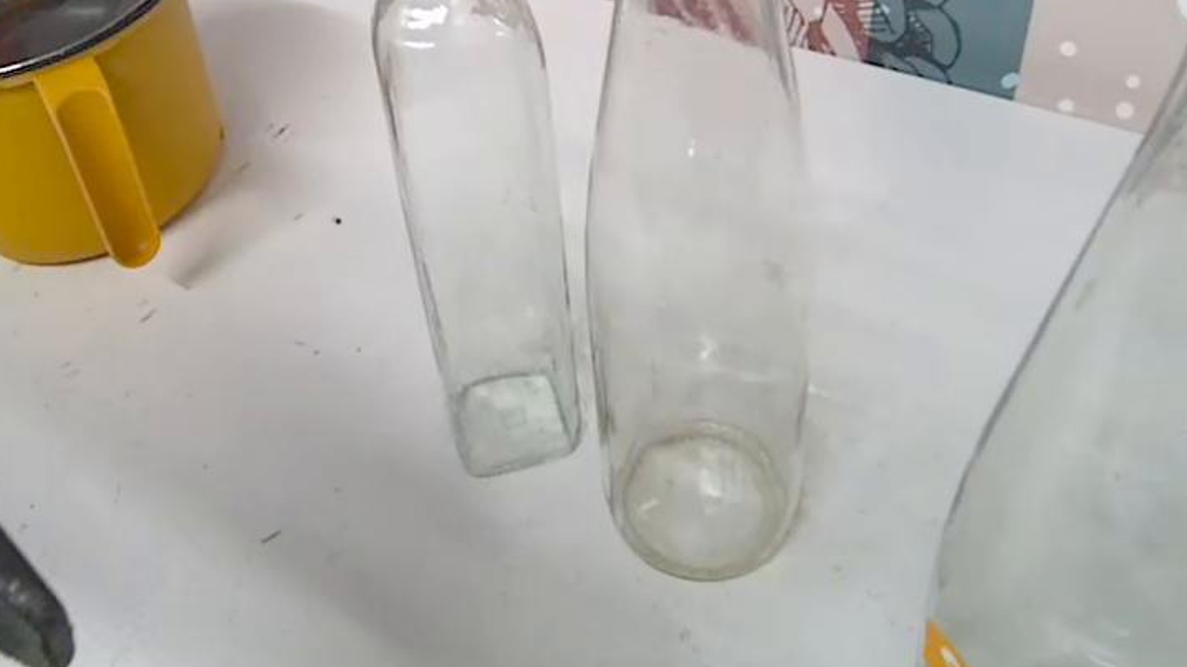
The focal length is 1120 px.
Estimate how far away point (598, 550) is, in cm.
43.7
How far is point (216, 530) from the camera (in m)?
0.469
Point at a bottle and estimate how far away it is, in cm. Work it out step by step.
Position in the image: (452, 42)
Endpoints: (389, 119), (547, 89)
Apparent size = √((547 - 389)² + (119 - 89)²) = 161 px
True size ≈ 5.4 cm
Distance from the camera = focal length · true size / apparent size = 1120 · 5.4 / 161 = 37.6 cm
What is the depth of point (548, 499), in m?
0.459
